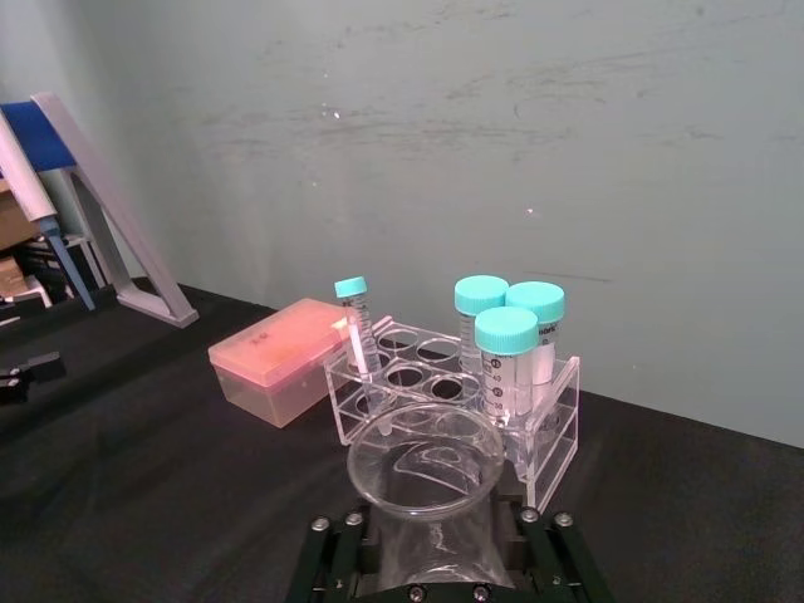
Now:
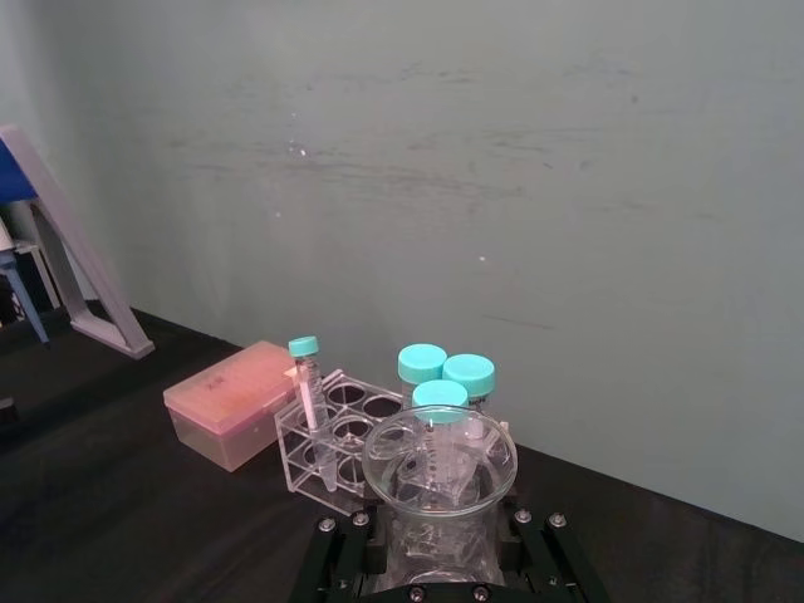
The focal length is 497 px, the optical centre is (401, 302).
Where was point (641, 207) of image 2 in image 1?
[708, 136]
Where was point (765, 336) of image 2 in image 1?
out of view
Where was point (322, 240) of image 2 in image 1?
[360, 206]
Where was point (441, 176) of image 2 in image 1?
[483, 125]
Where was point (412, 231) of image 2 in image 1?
[454, 188]
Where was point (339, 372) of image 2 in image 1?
[389, 319]
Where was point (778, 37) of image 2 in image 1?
out of view
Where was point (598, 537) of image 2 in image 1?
[687, 481]
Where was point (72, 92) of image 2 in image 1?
[107, 80]
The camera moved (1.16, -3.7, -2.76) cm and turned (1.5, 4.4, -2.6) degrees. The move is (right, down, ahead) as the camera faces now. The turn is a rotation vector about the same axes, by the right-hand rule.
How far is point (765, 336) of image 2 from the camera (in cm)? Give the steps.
Same point in image 1: out of view, so can't triangulate
Depth ≈ 54.6 cm
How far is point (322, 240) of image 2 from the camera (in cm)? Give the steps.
Same point in image 1: (360, 206)
Lens distortion: small
Without the rotation = (360, 206) rotated by (-1.5, -4.4, 2.6) degrees = (326, 216)
Shift in y = 216 − 240 = -24 px
Pixels from centre = 216 − 302 = -86 px
Depth = (focal length × move down − pixels from centre × move ahead) / shift = (497 × (-3.7) − (-86) × (-2.76)) / (-24) = (-1838.9 − 237.36) / (-24) = -2076.26 / (-24) = 86.5 cm
